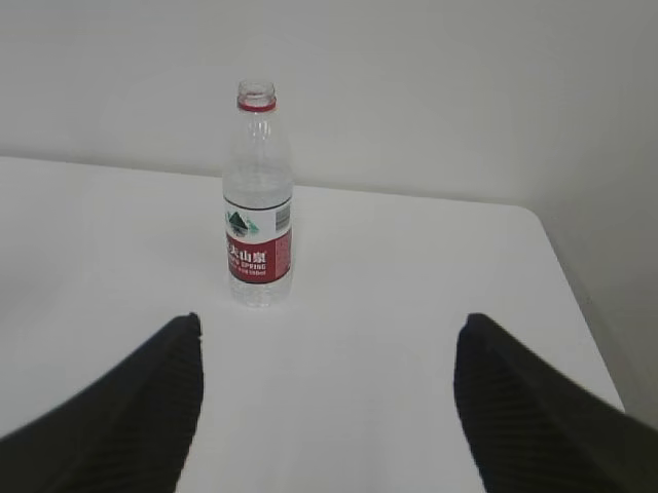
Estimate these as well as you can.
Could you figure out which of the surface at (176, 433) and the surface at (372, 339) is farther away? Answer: the surface at (372, 339)
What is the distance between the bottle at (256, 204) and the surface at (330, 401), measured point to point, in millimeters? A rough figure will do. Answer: 181 mm
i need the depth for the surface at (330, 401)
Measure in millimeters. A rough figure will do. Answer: 435 mm
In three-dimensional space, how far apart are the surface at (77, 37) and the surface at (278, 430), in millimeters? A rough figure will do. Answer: 521 mm
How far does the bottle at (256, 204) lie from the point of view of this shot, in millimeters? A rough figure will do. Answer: 439 mm
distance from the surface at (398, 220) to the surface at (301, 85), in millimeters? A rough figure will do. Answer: 212 mm
